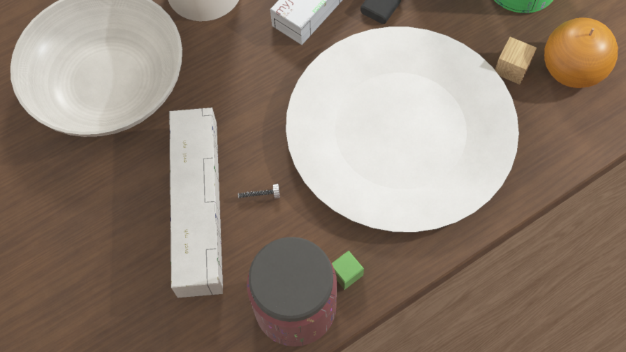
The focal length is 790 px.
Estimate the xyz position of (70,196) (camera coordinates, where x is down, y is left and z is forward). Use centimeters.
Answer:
(2.1, 25.2, 82.6)

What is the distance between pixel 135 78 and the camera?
87.8cm

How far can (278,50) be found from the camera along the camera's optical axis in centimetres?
89.4

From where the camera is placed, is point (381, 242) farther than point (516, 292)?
No

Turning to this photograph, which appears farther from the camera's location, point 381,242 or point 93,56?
point 93,56

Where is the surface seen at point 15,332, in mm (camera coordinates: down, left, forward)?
(152, 287, 768)

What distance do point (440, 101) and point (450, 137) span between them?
4.4 centimetres

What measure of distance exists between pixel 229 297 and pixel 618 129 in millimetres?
445

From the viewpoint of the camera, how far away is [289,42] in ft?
2.95

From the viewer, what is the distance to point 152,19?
0.88 meters

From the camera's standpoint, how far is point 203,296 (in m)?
0.78

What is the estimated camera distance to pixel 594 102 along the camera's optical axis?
858mm

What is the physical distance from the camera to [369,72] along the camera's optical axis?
87.3 centimetres

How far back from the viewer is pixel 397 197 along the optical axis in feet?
2.65

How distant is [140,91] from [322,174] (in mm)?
226

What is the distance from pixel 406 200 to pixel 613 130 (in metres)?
0.24
